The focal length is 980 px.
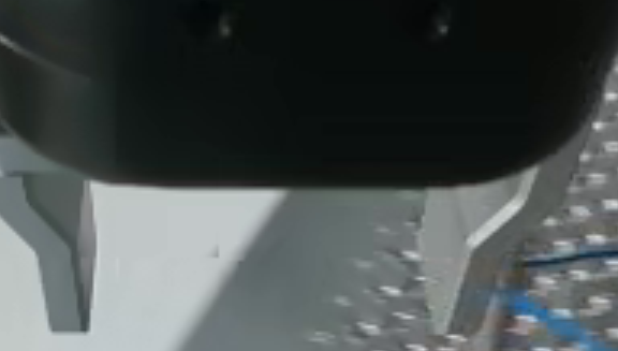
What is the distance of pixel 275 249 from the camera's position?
409 millimetres

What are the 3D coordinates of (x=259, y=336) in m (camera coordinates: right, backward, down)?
(-0.019, -0.380, 0.063)

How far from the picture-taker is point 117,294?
0.40m

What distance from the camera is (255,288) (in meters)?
0.40

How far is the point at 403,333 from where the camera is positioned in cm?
38.0

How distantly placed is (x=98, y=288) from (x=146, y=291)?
0.02m

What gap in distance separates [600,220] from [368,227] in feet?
0.30

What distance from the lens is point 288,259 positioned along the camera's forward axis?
1.331 feet

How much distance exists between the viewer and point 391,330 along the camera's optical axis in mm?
381

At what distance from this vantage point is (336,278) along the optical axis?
398mm

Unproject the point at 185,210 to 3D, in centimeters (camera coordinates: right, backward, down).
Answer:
(-5.4, -42.6, 1.5)

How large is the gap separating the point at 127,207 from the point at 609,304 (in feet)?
0.66

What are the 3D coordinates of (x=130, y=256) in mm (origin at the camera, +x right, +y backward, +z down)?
(-76, -410, 34)

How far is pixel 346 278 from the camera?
39.8cm

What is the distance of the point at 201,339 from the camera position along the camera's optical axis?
0.38 meters
